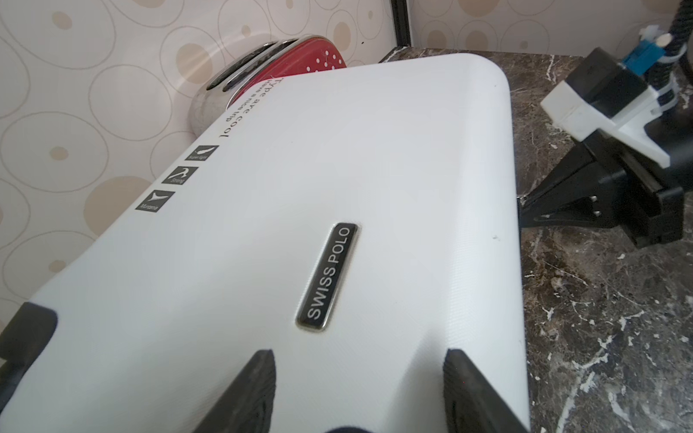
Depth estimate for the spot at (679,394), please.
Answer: Looks like 24.1 cm.
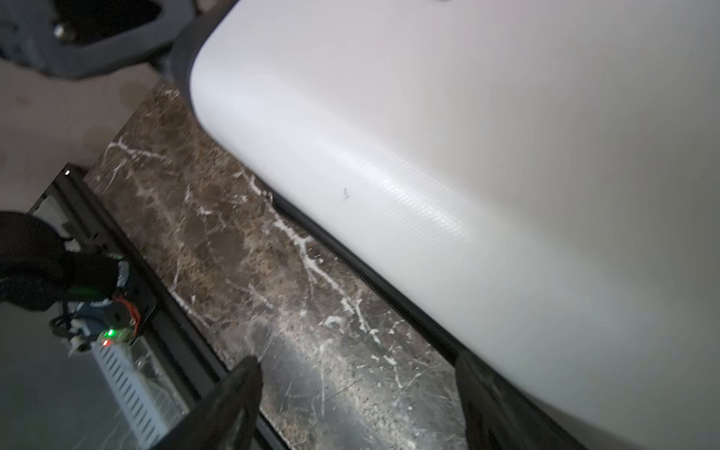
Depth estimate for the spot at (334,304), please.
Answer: Looks like 29.0 cm.
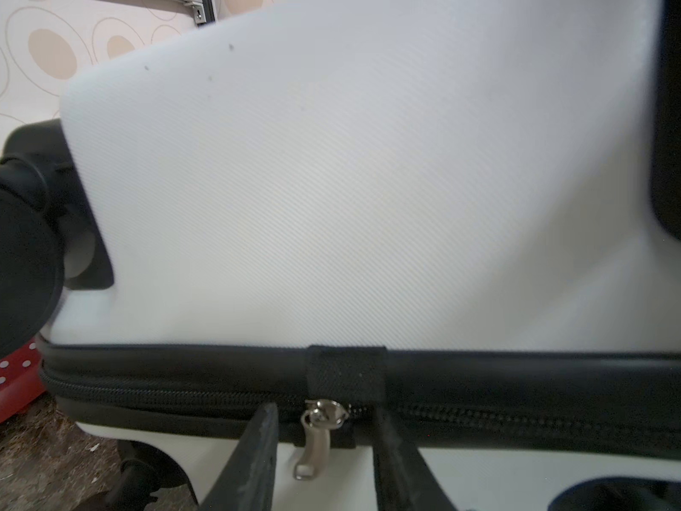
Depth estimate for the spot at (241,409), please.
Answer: Looks like 9.6 cm.
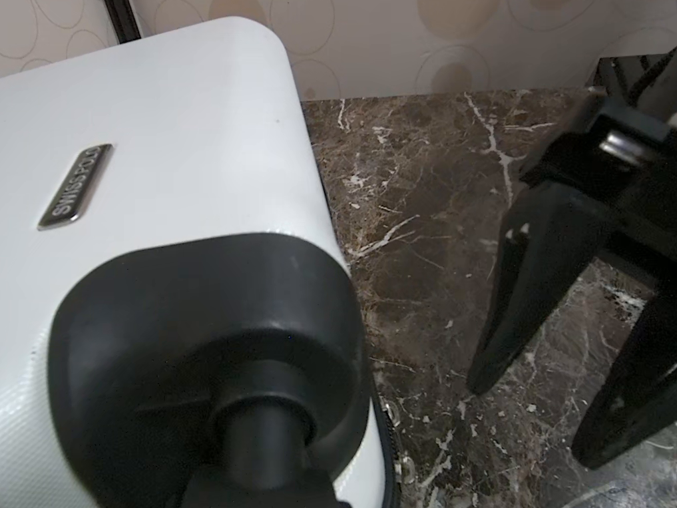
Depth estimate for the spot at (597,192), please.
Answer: Looks like 18.2 cm.
